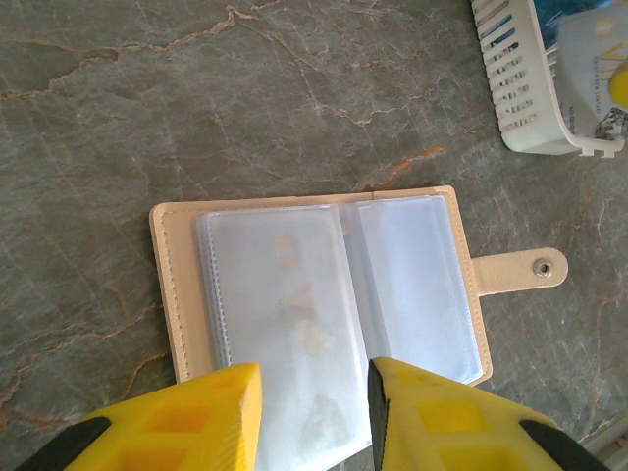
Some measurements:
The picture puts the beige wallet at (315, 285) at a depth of 145 mm.
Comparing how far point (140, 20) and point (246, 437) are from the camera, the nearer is point (246, 437).
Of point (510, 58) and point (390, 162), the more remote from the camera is point (510, 58).
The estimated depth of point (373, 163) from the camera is 191 mm.
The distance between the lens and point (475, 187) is 235 mm.
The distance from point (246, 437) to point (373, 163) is 142 mm.
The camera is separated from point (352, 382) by 148 mm.
